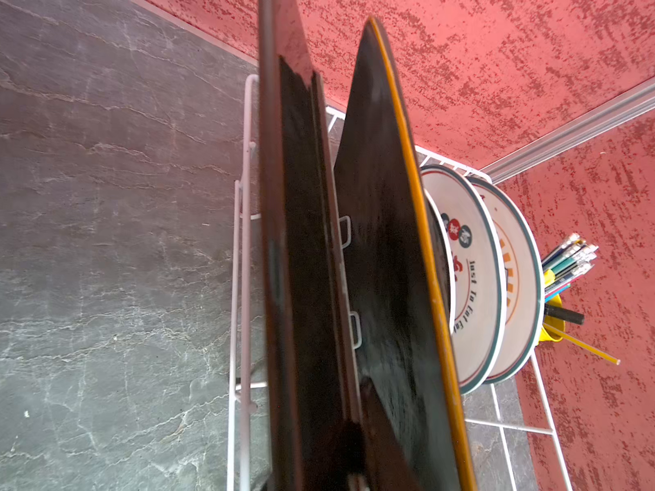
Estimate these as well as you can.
ok so point 198,42 and point 572,196, which one is further away from the camera in this shot
Point 572,196

ok so point 157,435 and point 612,73, which one is further away from the camera in this shot
Point 612,73

In the actual world, point 516,305 is how far from point 612,73?
About 43.2 cm

